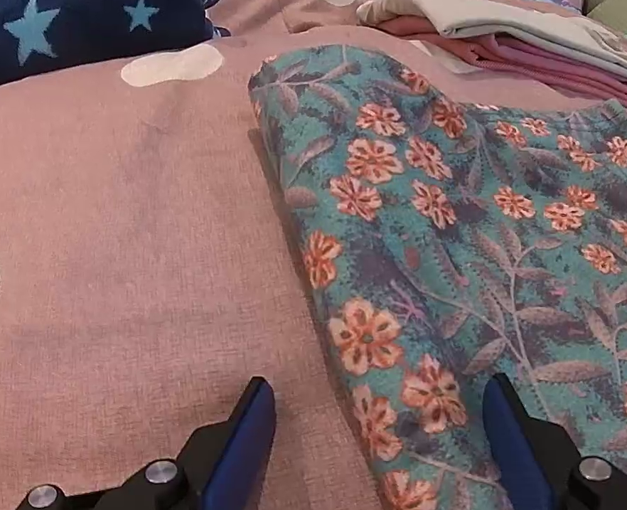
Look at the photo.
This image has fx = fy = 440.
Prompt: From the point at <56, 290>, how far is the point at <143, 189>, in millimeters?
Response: 52 mm

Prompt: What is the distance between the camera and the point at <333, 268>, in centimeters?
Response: 12.4 cm

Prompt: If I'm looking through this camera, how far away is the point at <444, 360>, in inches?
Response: 4.2 in

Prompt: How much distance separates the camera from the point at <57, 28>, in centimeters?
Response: 25.4 cm

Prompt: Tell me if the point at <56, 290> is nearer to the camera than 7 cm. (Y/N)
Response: N

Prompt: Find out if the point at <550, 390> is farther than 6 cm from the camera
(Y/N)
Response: Y

